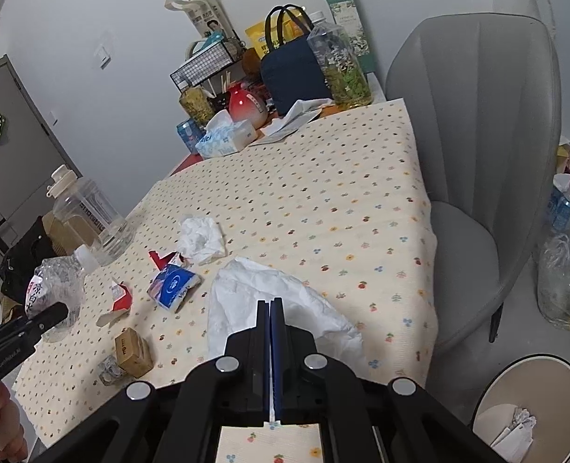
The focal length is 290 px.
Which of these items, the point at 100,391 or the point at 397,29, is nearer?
the point at 100,391

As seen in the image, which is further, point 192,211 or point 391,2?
point 391,2

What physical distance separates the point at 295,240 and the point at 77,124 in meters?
1.74

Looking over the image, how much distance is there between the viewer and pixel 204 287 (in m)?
0.33

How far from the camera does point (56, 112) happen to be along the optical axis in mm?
1281

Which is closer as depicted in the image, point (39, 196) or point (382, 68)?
point (382, 68)

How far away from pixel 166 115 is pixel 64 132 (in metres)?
0.91

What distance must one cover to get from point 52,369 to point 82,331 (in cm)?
9.8

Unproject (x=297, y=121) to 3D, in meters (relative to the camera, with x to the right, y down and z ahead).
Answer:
(0.032, -0.264, 0.653)

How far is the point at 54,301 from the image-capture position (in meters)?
0.21

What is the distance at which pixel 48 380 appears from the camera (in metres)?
0.30

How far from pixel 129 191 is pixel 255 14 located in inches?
50.61

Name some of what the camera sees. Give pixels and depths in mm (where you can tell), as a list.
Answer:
- tissue [249, 285]: 156 mm
- bin [531, 417]

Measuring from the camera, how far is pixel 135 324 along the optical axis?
330 millimetres

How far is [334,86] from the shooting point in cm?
56.4

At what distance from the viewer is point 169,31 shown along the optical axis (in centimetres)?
89.0

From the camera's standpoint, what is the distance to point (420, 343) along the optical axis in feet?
0.61

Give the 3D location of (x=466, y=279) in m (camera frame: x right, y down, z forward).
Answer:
(0.367, 0.094, 0.490)
